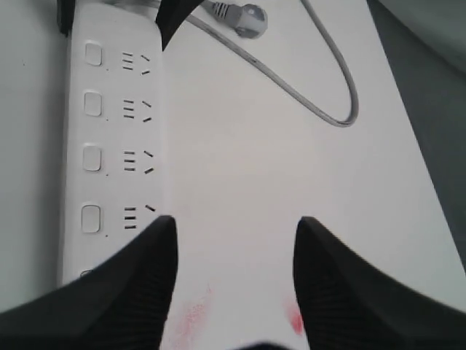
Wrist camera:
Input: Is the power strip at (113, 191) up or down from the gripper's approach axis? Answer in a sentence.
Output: To aim directly at the power strip at (113, 191), the end effector must shift, in its own frame, down.
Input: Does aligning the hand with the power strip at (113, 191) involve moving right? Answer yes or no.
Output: no
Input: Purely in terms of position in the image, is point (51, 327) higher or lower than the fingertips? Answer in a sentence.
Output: Point (51, 327) is lower in the image.
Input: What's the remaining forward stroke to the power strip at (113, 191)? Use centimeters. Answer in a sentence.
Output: Projected onto the approach axis, the distance from the fingertips to the power strip at (113, 191) comes to 12.8 cm.
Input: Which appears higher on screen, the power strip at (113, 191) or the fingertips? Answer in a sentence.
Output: In the 2D image, the power strip at (113, 191) appears higher than the fingertips.
